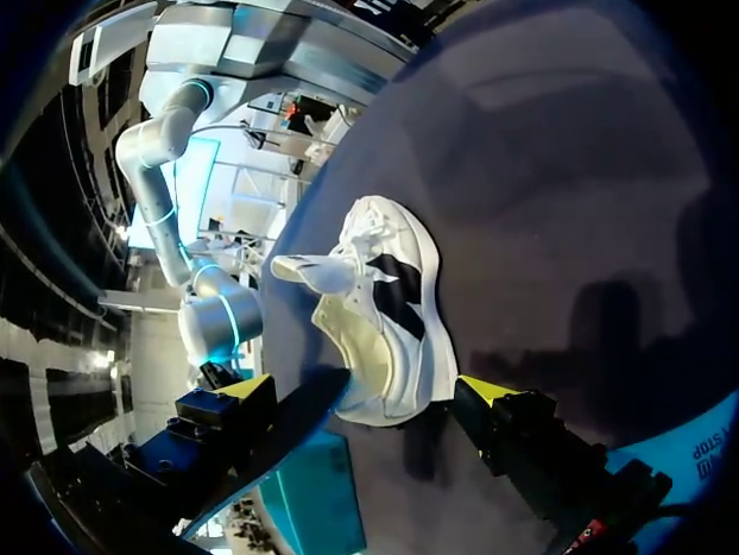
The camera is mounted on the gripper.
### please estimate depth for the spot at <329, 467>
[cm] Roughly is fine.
35

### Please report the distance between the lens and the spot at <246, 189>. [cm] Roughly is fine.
328

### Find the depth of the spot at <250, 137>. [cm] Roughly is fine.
252

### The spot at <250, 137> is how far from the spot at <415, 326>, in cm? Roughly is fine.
329

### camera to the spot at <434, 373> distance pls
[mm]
231

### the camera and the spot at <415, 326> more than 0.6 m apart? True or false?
false

